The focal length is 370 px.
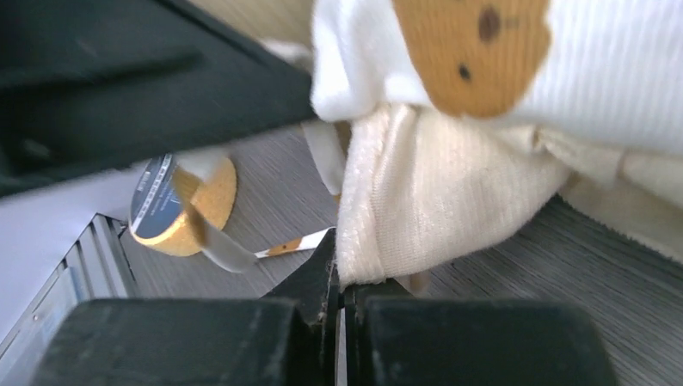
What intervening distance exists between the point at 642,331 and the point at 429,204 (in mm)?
136

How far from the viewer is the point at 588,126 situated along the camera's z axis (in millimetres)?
69

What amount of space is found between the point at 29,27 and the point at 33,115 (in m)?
0.020

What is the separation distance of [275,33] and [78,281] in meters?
0.447

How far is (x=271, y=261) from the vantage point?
28.8 centimetres

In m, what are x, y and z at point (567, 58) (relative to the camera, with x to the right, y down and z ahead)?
(0.039, -0.023, 0.064)

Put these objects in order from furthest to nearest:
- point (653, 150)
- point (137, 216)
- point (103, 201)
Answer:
point (103, 201) > point (137, 216) > point (653, 150)

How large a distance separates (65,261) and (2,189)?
497 mm

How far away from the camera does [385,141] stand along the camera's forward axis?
99 mm

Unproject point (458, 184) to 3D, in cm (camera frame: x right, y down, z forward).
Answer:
(3.0, -0.2, 9.4)

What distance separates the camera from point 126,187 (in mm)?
492

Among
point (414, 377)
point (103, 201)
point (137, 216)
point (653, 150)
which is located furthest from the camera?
point (103, 201)

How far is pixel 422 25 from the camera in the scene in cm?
8.0

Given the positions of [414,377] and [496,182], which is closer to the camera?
[414,377]

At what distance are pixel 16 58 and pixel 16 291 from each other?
1.730ft

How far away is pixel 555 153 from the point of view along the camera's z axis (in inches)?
3.22

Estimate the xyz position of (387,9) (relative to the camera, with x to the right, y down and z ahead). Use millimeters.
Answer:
(11, -42, 85)

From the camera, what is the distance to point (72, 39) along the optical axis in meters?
0.090

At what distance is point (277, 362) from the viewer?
33mm

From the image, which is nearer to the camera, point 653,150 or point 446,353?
point 446,353

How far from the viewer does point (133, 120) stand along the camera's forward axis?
0.096 meters

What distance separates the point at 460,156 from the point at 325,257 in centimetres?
4.8
